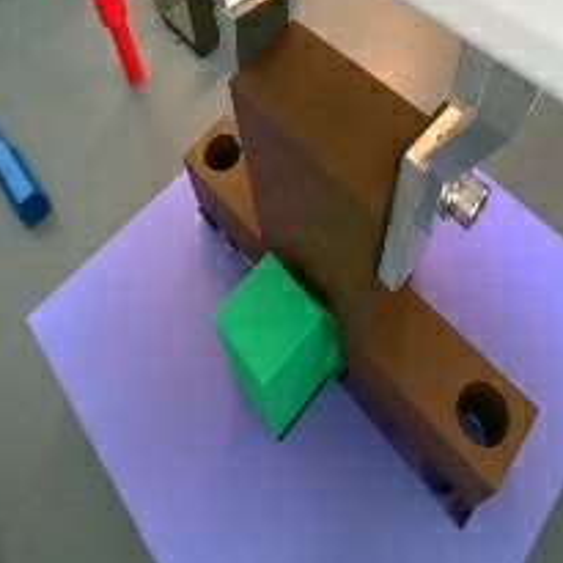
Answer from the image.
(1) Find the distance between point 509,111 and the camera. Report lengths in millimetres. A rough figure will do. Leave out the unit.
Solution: 91
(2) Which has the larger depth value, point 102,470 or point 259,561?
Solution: point 102,470
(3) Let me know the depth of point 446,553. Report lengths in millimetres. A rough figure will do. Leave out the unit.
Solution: 175
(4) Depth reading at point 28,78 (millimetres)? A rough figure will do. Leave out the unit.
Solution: 391
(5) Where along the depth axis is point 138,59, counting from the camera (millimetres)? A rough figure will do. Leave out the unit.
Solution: 389
